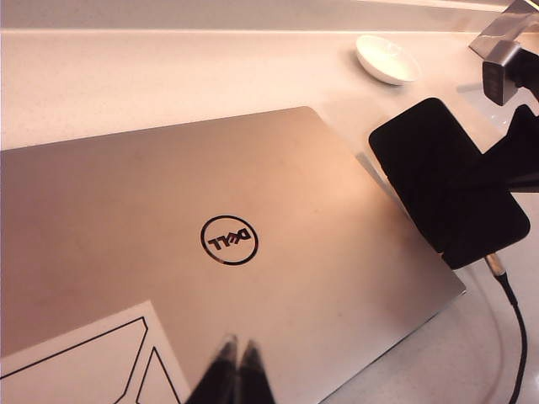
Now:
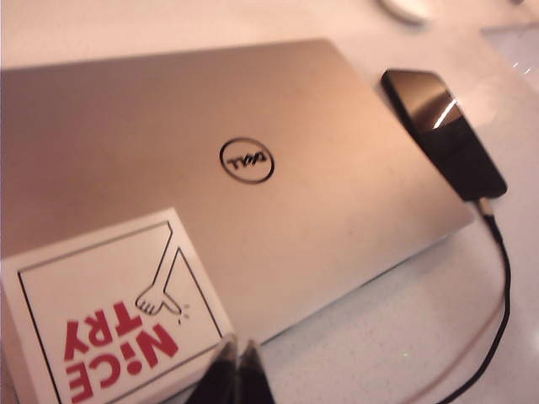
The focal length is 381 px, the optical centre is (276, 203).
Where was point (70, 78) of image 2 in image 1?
[45, 162]
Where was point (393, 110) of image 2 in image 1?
[378, 174]
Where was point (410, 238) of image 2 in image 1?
[402, 316]
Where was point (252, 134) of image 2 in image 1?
[234, 210]
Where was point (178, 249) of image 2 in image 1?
[154, 349]
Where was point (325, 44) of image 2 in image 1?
[306, 112]
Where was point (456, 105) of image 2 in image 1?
hidden
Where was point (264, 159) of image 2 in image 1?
[247, 237]
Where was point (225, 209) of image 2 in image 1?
[205, 296]
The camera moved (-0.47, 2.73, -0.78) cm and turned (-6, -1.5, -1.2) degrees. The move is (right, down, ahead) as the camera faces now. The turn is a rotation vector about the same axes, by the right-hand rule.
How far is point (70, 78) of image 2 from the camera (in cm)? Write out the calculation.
Same point in image 1: (45, 162)
Lens distortion: small
With the camera's turn undone = (45, 162) rotated by (6, 1.5, 1.2) degrees = (56, 117)
Shift in y = 117 - 78 = 39 px
Pixels from centre = 117 - 203 = -86 px
Depth = (focal length * move down - pixels from centre * move ahead) / shift = (381 * 2.73 - (-86) * (-0.78)) / 39 = (1040.13 - 67.08) / 39 = 973.05 / 39 = 24.9 cm
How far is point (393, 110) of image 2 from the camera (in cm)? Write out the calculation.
Same point in image 1: (378, 174)
Lens distortion: small
With the camera's turn undone = (378, 174) rotated by (6, 1.5, 1.2) degrees = (391, 135)
Shift in y = 135 - 110 = 25 px
Pixels from centre = 135 - 203 = -68 px
Depth = (focal length * move down - pixels from centre * move ahead) / shift = (381 * 2.73 - (-68) * (-0.78)) / 25 = (1040.13 - 53.04) / 25 = 987.09 / 25 = 39.5 cm
